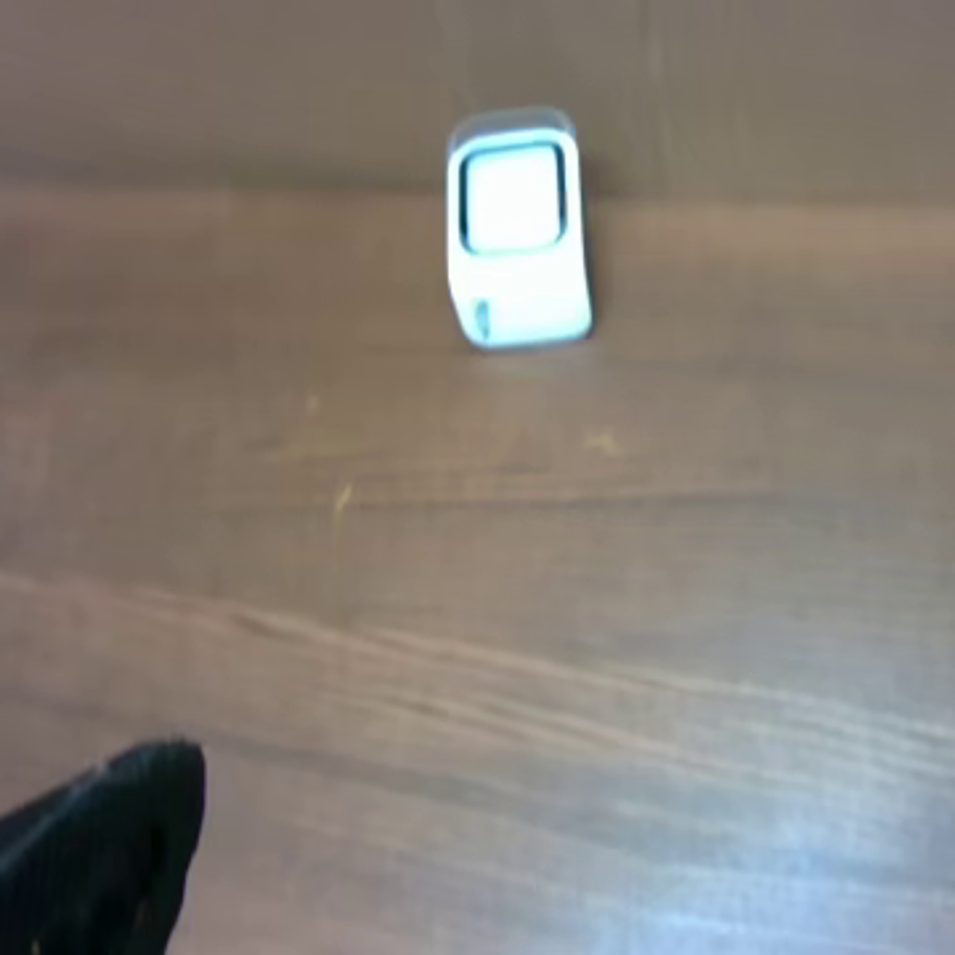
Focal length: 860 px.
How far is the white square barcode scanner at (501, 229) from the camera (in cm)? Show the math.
True span ~ 8.8 cm
Endpoints: (450, 234), (583, 222)
Span in pixels = sqrt((583 - 450)**2 + (234 - 222)**2) = 134 px
Depth = focal length * true span / span in pixels = 860 * 8.8 / 134 = 56.5 cm
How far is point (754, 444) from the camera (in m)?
0.524
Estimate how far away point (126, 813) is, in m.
0.081
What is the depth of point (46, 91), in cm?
74.3
